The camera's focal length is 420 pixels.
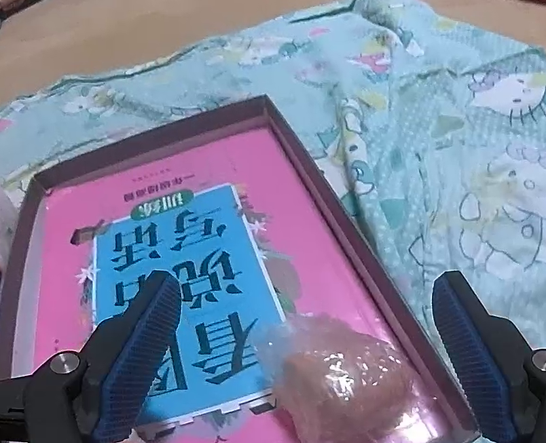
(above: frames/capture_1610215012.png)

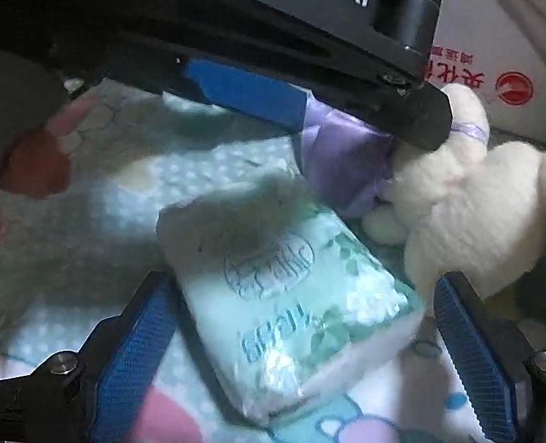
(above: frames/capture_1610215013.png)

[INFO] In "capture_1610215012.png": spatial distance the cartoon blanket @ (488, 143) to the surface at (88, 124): 42.3 cm.
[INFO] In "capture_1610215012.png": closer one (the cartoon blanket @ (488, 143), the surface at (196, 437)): The surface at (196, 437).
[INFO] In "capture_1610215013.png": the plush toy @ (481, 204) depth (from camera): 9.2 cm.
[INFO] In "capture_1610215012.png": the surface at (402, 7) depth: 45.6 cm.
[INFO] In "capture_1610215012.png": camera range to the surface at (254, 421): 18.3 cm.
